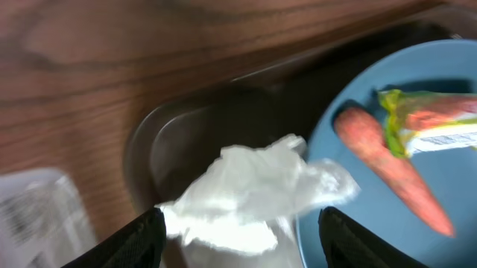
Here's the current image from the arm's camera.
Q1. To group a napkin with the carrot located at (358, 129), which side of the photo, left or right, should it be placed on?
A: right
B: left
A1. A

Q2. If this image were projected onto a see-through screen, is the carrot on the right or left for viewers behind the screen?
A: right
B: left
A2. B

